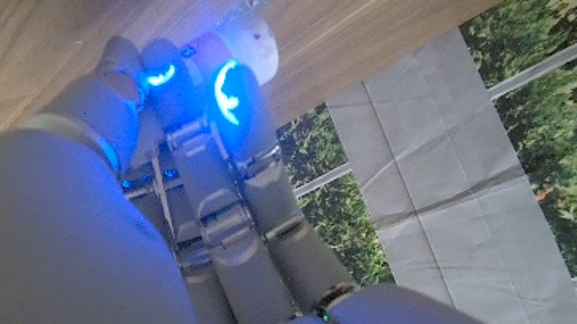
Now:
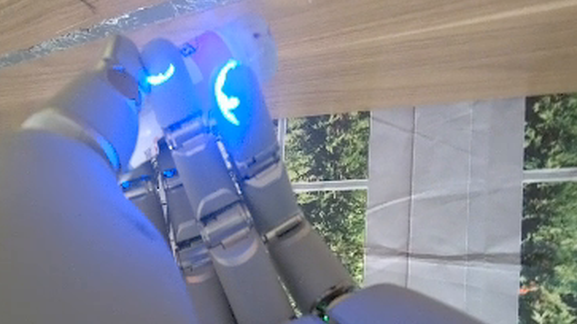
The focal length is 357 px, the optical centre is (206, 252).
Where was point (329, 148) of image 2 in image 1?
[303, 150]
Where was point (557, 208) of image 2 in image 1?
[534, 108]
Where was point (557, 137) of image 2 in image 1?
[503, 47]
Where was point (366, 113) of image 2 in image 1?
[322, 106]
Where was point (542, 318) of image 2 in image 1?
[572, 213]
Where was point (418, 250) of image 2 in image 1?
[424, 203]
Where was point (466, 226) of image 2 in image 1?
[458, 162]
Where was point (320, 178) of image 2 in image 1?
[306, 180]
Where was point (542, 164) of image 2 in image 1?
[501, 76]
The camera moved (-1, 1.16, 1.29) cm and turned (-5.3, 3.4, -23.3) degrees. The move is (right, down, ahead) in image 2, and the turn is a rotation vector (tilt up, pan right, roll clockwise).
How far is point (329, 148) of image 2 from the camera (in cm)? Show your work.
Same point in image 1: (303, 150)
Lens distortion: small, but non-square pixels can throw off triangulation
Depth ≈ 46.4 cm
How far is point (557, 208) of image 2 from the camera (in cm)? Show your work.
Same point in image 1: (534, 108)
Lens distortion: small, but non-square pixels can throw off triangulation
Depth ≈ 35.3 cm
